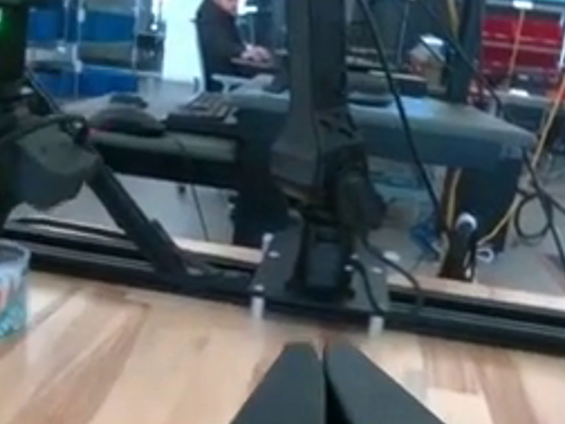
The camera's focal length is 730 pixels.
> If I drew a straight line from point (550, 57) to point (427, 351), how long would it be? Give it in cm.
~386.6 cm.
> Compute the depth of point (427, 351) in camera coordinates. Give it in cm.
~65.0 cm.
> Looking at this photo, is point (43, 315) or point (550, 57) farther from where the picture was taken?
Point (550, 57).
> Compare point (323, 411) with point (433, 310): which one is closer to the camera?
Point (323, 411).
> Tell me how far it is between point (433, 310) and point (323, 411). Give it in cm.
~64.9 cm.
